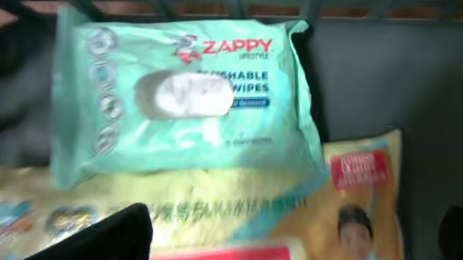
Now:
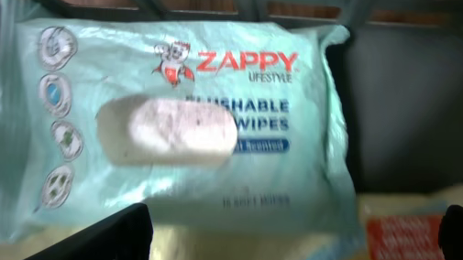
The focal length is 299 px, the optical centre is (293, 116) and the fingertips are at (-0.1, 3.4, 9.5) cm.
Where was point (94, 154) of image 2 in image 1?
[133, 113]
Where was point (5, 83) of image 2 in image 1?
[63, 70]
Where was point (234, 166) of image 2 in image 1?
[232, 117]
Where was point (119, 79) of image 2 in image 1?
[149, 61]
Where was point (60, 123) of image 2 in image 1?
[105, 95]
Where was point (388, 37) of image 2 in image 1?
[337, 28]
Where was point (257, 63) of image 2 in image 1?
[244, 47]
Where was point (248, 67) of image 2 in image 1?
[238, 49]
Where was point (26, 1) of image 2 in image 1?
[76, 11]
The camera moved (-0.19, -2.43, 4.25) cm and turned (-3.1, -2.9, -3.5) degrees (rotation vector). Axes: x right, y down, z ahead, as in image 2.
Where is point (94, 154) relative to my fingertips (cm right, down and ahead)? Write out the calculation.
In image 1: (133, 113)
Lens distortion: small
With the camera's turn undone = (133, 113) rotated by (3.1, 2.9, 3.5) degrees = (152, 88)
Shift in y = 88 − 154 = -66 px
Pixels from centre = 88 − 116 = -28 px
Depth = (focal length × move down − pixels from centre × move ahead) ÷ shift = (299 × (-2.43) − (-28) × 4.25) ÷ (-66) = (-726.57 − (-119)) ÷ (-66) = -607.57 ÷ (-66) = 9.2 cm
Right of the camera = (x − centre x) × depth ÷ focal length = (94 − 293) × 9.2 ÷ 299 = -6.1 cm
Down from the camera = (y − centre y) × depth ÷ focal length = (154 − 116) × 9.2 ÷ 299 = 1.2 cm
Offset = (right, down, depth) − fingertips = (-6.1, 1.2, 9.2) − (-0.1, 3.4, 9.5) = (-6.0, -2.2, -0.3) cm
Would closing now pinch that exact spot? no
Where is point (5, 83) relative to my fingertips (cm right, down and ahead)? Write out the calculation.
In image 1: (63, 70)
Lens distortion: small
With the camera's turn undone = (63, 70) rotated by (3.1, 2.9, 3.5) degrees = (87, 42)
Shift in x = 87 − 5 = 82 px
Pixels from centre = 87 − 293 = -206 px
Depth = (focal length × move right − pixels from centre × move ahead) ÷ shift = (299 × (-0.19) − (-206) × 4.25) ÷ 82 = (-56.81 − (-875.5)) ÷ 82 = 818.69 ÷ 82 = 10.0 cm
Right of the camera = (x − centre x) × depth ÷ focal length = (5 − 293) × 10.0 ÷ 299 = -9.6 cm
Down from the camera = (y − centre y) × depth ÷ focal length = (83 − 116) × 10.0 ÷ 299 = -1.1 cm
Offset = (right, down, depth) − fingertips = (-9.6, -1.1, 10.0) − (-0.1, 3.4, 9.5) = (-9.5, -4.5, 0.5) cm
Would closing now pinch that exact spot? no
